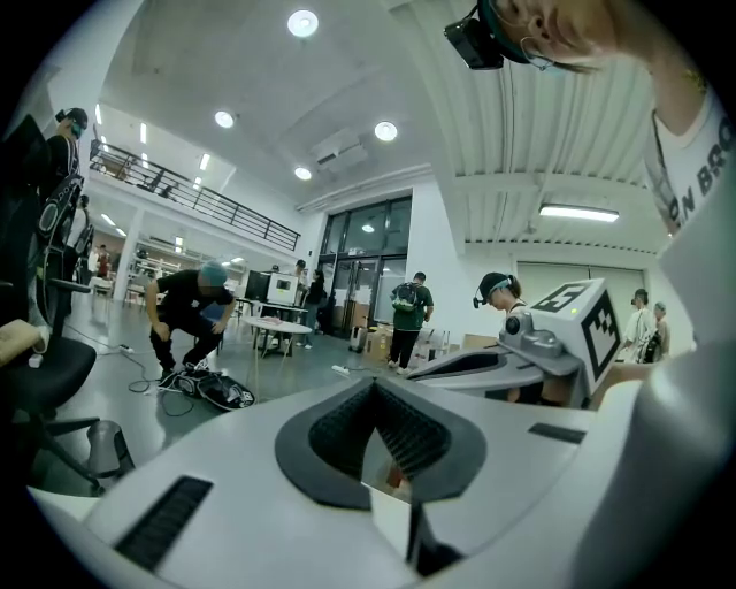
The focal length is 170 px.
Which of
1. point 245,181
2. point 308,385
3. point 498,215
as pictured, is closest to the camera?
point 308,385

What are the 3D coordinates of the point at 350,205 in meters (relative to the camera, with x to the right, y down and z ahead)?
(-0.655, -2.851, 5.372)

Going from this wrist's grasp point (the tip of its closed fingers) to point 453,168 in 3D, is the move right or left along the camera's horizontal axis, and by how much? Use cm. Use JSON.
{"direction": "right", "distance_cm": 89.8}

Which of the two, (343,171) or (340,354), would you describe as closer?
(340,354)

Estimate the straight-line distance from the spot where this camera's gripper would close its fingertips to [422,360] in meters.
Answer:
3.262

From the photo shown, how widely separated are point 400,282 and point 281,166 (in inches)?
225.52

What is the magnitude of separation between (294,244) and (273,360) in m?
5.299

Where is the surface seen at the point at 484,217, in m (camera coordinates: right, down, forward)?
(1.869, -1.192, 2.391)

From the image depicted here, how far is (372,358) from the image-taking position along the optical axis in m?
3.236

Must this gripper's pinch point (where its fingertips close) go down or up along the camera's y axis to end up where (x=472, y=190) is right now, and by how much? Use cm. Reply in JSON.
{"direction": "up", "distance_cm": 127.8}

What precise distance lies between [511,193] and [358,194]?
14.488 ft

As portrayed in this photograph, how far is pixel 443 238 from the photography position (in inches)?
143.01

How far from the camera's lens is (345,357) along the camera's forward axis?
118.48 inches

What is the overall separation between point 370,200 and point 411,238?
6.920 feet

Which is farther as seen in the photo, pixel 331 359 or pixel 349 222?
pixel 349 222

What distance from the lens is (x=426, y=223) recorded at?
388.8cm

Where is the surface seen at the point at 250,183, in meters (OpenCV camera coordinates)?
(-4.206, -3.787, 4.773)

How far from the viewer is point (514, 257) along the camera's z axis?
2.811m

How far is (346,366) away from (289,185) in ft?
21.280

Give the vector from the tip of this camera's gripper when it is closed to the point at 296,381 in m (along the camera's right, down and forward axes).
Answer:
(-0.801, 0.920, 1.543)

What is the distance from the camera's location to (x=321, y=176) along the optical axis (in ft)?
17.233

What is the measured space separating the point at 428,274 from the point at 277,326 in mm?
3291

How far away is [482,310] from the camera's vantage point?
9.889ft

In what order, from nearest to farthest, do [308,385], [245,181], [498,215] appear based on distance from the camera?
[308,385], [498,215], [245,181]

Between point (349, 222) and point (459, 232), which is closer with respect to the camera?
point (459, 232)

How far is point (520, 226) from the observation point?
2.277 meters

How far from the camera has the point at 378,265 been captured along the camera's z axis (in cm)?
470.4
